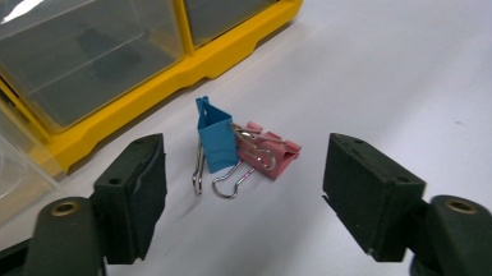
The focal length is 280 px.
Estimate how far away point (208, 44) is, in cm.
23.3
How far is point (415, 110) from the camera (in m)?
0.20
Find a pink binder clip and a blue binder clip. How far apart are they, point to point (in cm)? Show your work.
Pink binder clip: at (271, 153), depth ≈ 16.6 cm
Blue binder clip: at (215, 137), depth ≈ 15.8 cm
Offset across the image ≈ 3.5 cm
Depth offset = 16.6 − 15.8 = 0.8 cm
Straight-line distance = √(offset across the image² + depth offset²) = √(3.5² + 0.8²) = 3.6 cm
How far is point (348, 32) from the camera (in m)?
0.27
